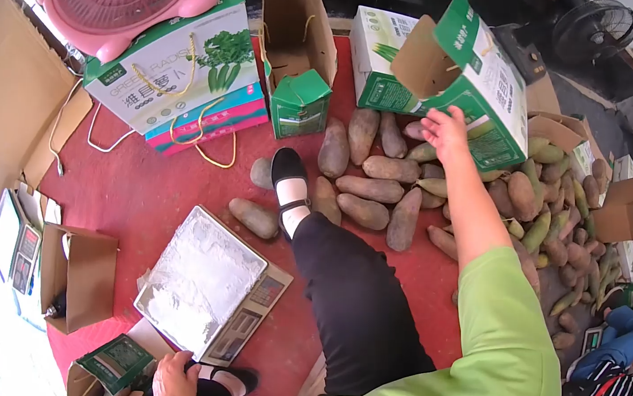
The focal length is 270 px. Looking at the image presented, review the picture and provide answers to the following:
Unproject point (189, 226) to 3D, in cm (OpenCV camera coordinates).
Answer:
(-30.9, 6.5, 61.1)

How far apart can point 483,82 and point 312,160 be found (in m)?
0.488

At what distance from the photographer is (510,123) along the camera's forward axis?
456mm

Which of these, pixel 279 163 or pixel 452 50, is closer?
pixel 452 50

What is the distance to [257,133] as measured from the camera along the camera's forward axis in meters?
0.766

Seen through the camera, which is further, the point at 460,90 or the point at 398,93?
the point at 398,93

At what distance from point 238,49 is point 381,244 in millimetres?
614

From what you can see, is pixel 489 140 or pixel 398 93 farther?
pixel 398 93

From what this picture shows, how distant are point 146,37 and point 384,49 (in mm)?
564

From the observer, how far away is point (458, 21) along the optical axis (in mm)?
442

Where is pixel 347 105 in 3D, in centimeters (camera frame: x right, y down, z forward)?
(9.1, -28.3, 80.1)

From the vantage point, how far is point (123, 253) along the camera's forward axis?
67.5cm

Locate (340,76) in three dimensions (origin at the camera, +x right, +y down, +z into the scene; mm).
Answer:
(72, -386, 807)

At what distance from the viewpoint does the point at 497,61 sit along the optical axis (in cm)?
48.4

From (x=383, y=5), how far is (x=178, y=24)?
68.0 centimetres

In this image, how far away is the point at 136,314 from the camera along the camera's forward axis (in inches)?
25.60

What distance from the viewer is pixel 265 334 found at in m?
0.675

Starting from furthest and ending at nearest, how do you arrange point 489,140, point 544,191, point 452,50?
point 544,191, point 489,140, point 452,50

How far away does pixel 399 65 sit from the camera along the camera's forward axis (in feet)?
1.712

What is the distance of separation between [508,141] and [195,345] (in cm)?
87.3

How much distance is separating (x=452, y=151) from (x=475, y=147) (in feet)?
0.609

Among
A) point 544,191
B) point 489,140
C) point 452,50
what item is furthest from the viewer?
point 544,191

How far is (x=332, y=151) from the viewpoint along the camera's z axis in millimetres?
694
